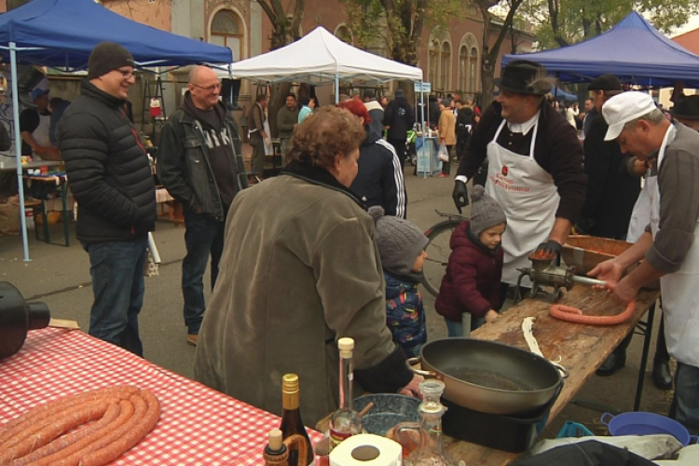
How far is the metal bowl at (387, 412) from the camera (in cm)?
189.9
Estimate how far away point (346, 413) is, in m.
1.545
